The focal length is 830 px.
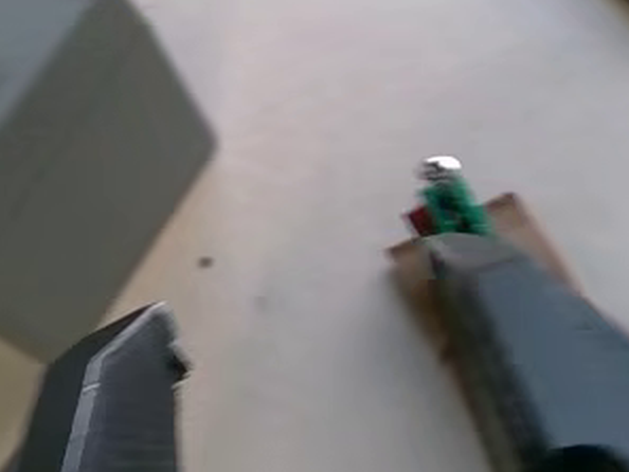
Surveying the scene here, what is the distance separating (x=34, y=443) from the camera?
0.073 metres

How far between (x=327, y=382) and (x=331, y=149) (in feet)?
0.185

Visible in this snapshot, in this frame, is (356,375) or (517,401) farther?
(356,375)

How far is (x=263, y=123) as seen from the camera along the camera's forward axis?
0.645 ft

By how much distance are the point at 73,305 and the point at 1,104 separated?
48 millimetres

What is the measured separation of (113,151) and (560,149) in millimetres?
93

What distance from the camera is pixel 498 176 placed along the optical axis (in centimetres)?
17.8

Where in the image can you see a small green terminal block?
(441,208)

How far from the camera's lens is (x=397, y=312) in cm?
16.5

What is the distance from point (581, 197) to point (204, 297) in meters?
0.080

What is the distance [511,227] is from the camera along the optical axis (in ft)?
0.534

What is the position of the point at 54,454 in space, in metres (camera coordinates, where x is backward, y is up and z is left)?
(-0.071, -0.019, 0.023)

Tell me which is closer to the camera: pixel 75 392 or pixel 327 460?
pixel 75 392

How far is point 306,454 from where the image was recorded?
0.151 meters

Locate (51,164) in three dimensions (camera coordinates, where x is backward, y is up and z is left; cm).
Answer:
(-15.4, 1.4, 5.0)

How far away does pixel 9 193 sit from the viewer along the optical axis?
148mm

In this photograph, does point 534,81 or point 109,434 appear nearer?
point 109,434

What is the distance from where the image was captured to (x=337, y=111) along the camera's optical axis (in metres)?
0.195
